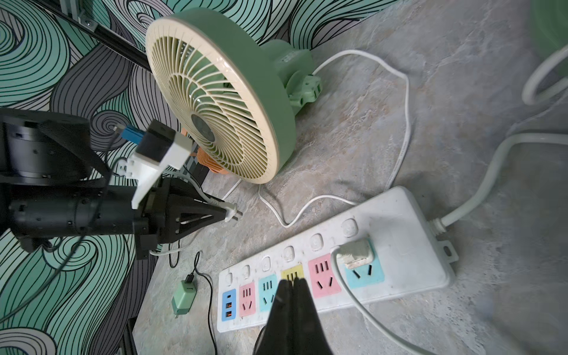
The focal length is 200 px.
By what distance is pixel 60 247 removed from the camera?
1.706ft

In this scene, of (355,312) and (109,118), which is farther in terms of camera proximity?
(109,118)

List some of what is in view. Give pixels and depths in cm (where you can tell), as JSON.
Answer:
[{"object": "white two-pin plug", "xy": [231, 212], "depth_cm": 32.2}, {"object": "thick white cord", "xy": [479, 196]}]

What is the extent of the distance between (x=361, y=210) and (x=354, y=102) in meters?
0.161

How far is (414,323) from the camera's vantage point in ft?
0.548

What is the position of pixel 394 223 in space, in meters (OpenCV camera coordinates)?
(0.092, 0.040, 0.174)

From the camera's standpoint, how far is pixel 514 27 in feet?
0.607

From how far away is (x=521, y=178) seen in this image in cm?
15.2

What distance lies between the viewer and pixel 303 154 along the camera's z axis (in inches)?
12.73

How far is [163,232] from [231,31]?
23.6cm

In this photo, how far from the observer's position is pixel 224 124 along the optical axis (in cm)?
25.1

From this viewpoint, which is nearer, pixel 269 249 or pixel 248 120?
pixel 248 120

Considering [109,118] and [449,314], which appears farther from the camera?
[109,118]

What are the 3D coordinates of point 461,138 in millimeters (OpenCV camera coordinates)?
(161, -32, 185)

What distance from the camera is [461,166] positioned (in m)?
0.179

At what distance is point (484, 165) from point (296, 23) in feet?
1.231

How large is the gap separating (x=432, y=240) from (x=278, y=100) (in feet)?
0.625

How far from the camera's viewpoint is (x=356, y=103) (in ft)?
0.937
